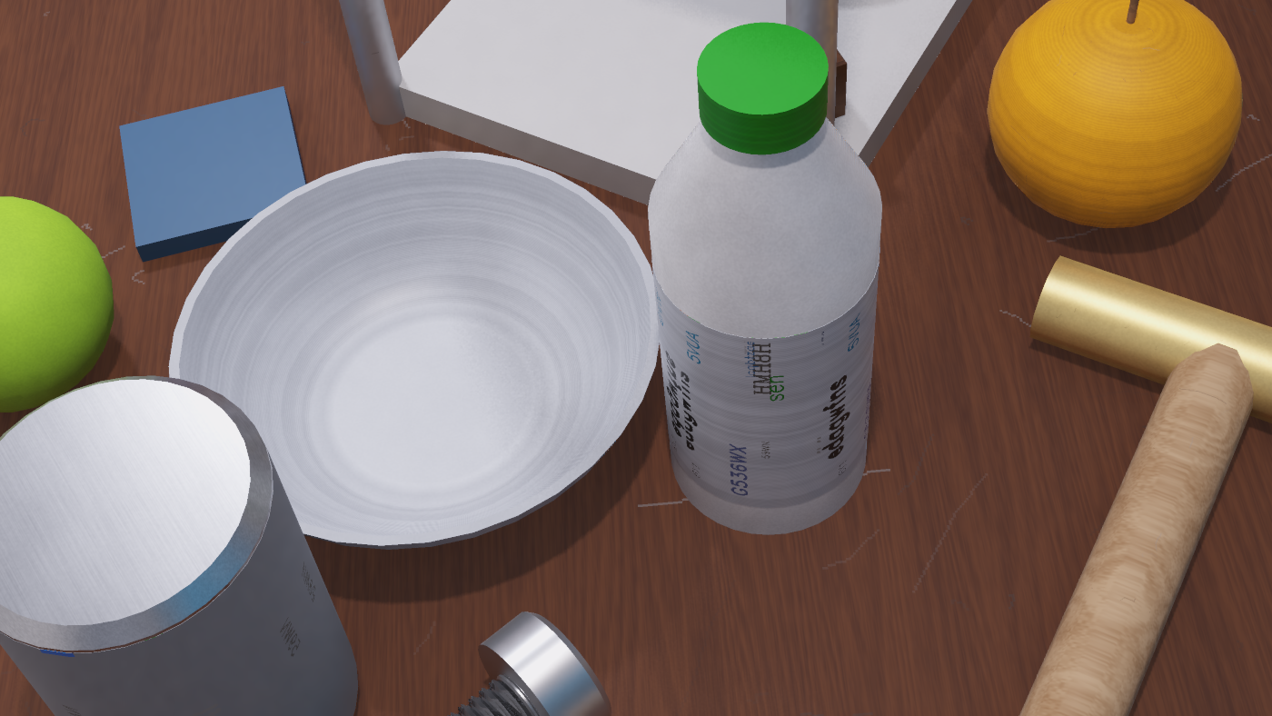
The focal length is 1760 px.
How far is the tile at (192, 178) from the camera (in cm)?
59.3
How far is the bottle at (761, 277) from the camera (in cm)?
44.2
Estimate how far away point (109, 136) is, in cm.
62.6
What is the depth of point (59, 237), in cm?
52.7
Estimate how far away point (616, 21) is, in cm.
62.2
